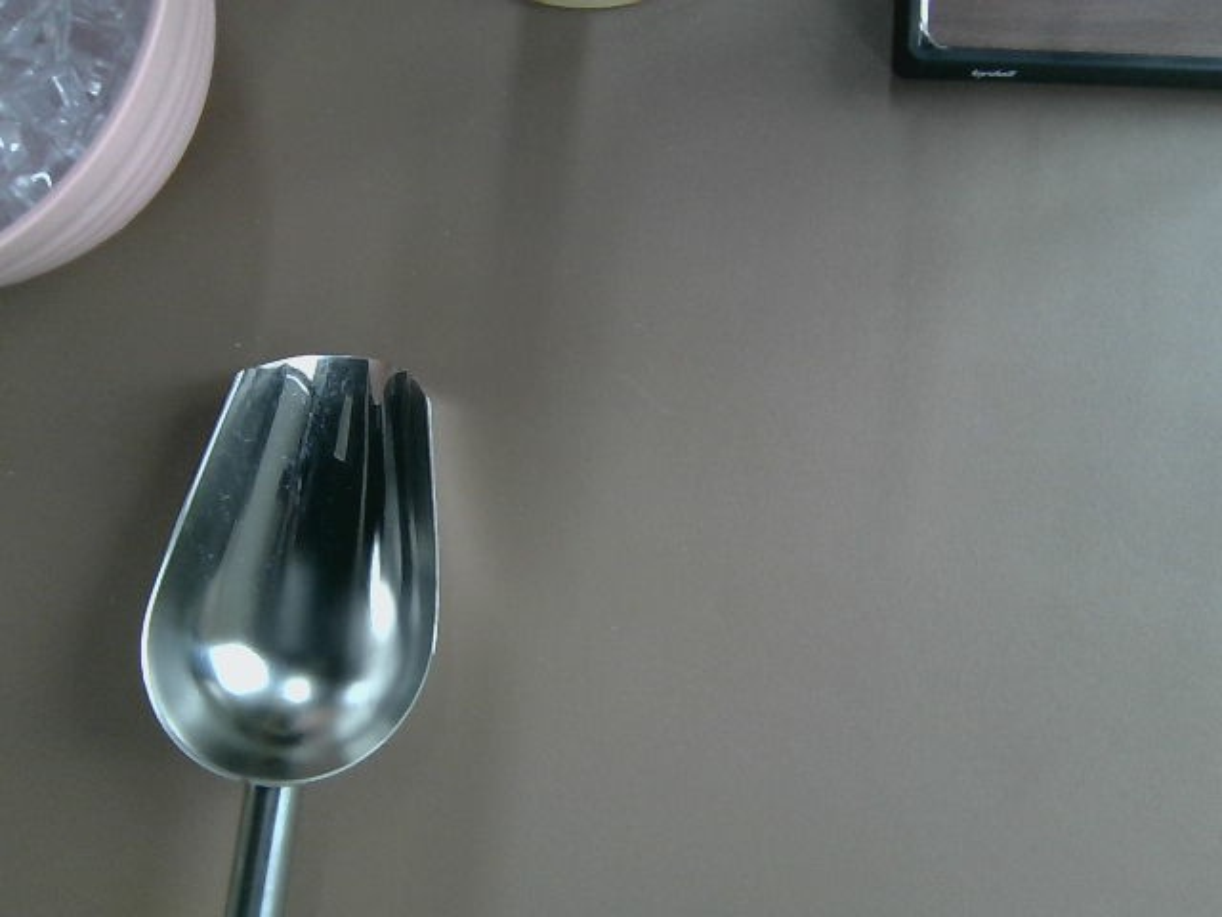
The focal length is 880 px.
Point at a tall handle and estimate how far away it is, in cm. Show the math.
Location: (270, 807)
Edges: (237, 848), (290, 856)
Span in pixels = sqrt((290 - 237)^2 + (856 - 848)^2) = 54 px
Actual span: about 1.7 cm
Depth = focal length * actual span / span in pixels = 880 * 1.7 / 54 = 27.7 cm
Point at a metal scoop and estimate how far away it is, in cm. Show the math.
Location: (287, 648)
Edges: (156, 587), (423, 680)
Span in pixels = sqrt((423 - 156)^2 + (680 - 587)^2) = 283 px
Actual span: about 9.5 cm
Depth = focal length * actual span / span in pixels = 880 * 9.5 / 283 = 29.5 cm
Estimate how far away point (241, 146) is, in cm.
33.1
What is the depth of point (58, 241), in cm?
25.9
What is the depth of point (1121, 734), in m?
0.326
